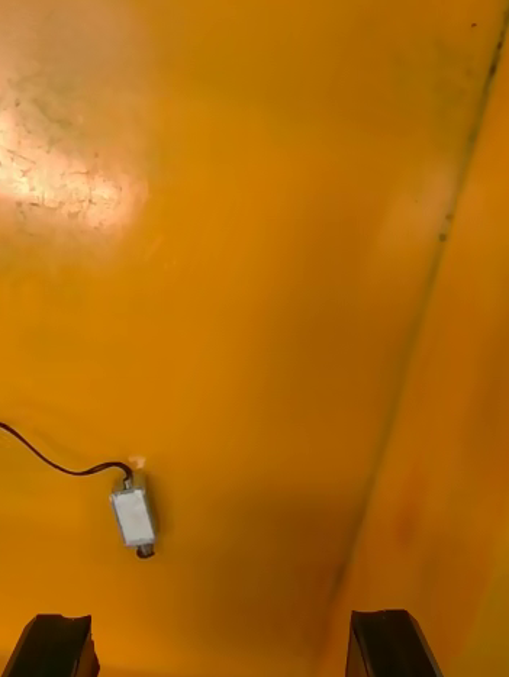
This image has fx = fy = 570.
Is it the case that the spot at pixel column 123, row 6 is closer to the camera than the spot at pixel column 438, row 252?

yes

